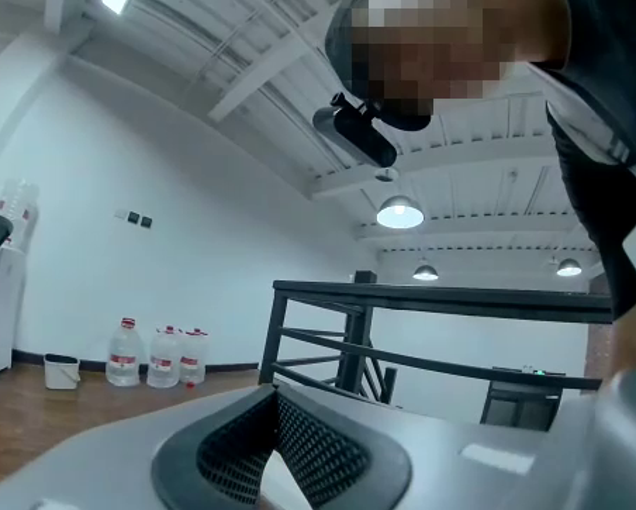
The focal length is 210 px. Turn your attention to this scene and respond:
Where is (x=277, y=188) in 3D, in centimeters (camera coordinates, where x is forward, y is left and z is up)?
(250.0, 45.9, 81.2)

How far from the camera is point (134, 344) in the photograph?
101.9 centimetres

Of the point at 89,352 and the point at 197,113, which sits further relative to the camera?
the point at 197,113

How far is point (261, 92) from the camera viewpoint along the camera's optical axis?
5.614 ft

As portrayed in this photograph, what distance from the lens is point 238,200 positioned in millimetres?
2038

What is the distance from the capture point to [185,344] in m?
1.352

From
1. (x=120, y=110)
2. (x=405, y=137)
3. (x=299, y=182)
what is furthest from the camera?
(x=299, y=182)

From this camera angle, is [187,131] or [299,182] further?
[299,182]

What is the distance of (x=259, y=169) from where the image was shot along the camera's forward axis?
226.9cm

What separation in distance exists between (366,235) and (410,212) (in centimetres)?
225.1

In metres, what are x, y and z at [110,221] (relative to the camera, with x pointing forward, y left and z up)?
(1.083, 1.457, 0.299)

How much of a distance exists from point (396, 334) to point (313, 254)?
311.2 centimetres

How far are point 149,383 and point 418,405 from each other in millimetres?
4567

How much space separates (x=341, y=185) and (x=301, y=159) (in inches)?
23.42

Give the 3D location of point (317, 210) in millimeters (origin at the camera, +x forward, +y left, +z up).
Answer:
(3156, 2, 652)

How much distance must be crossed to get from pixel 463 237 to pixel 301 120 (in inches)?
145.49

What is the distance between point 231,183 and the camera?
1972 millimetres

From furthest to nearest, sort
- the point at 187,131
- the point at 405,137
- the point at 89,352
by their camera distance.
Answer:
the point at 405,137, the point at 187,131, the point at 89,352

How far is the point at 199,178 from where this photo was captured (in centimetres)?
169.1

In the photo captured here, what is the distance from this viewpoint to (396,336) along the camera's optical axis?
185.36 inches

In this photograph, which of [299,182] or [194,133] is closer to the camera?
[194,133]

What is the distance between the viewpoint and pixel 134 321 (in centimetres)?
105.8

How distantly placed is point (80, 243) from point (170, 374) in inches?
46.33
